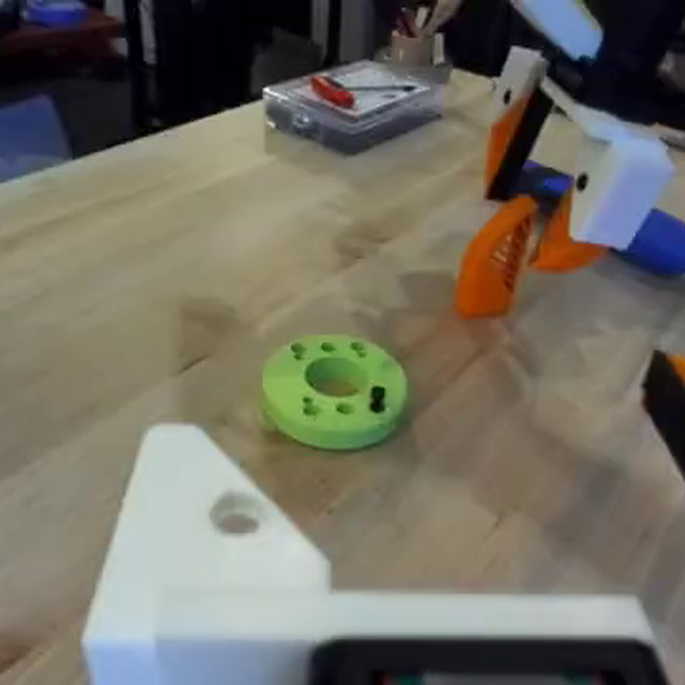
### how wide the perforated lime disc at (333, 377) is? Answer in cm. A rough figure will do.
Around 8 cm, I'd say.

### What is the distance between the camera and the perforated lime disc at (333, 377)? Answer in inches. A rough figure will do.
It's about 17 in away.

